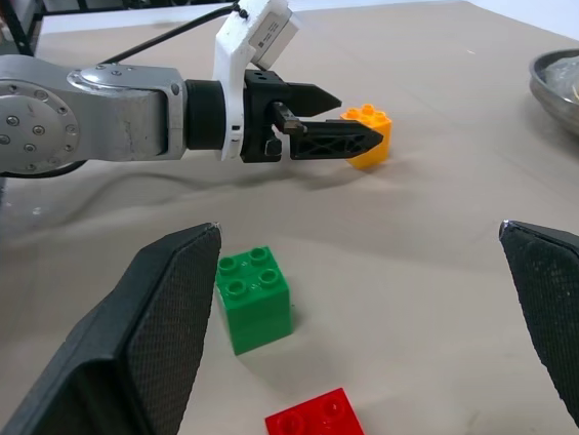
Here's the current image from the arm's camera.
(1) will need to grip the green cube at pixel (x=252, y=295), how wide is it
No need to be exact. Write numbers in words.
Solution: three centimetres
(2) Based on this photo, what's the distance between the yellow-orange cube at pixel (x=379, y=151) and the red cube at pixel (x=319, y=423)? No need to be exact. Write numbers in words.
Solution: twenty-two centimetres
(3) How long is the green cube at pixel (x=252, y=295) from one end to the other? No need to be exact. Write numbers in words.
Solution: five centimetres
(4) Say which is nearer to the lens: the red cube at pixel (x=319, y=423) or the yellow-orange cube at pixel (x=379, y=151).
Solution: the red cube
